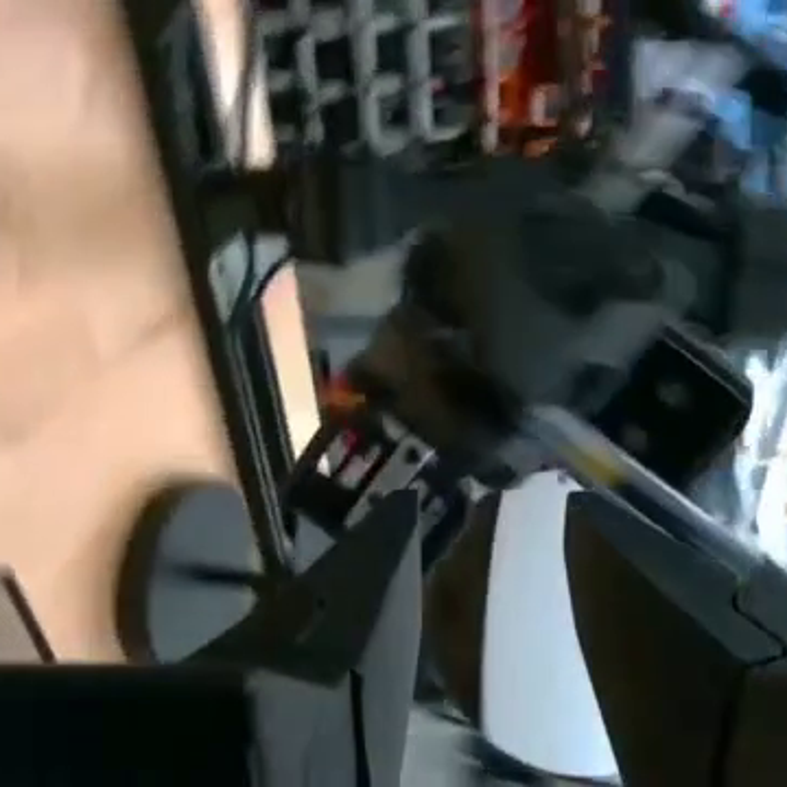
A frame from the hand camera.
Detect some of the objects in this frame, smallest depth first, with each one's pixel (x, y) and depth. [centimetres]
black round base: [191, 547]; 51.3 cm
black mesh container: [357, 77]; 191.6 cm

